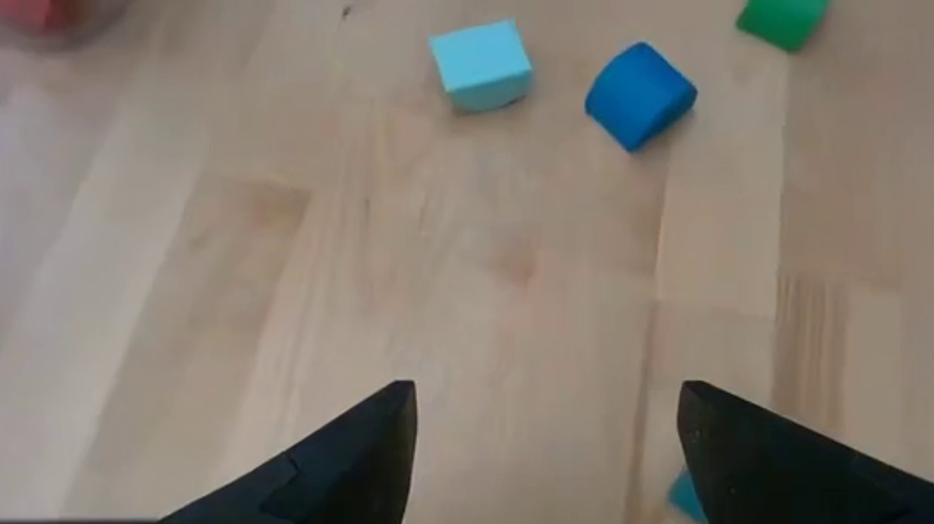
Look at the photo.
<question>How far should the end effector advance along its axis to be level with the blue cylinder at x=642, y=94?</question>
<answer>138 millimetres</answer>
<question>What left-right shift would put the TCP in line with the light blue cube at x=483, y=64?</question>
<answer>left 14 millimetres</answer>
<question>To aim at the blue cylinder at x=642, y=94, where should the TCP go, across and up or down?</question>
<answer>right 48 millimetres / up 63 millimetres</answer>
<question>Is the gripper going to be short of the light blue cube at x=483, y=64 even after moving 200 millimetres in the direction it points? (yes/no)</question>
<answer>no</answer>
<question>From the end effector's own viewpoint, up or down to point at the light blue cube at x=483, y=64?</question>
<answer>up</answer>
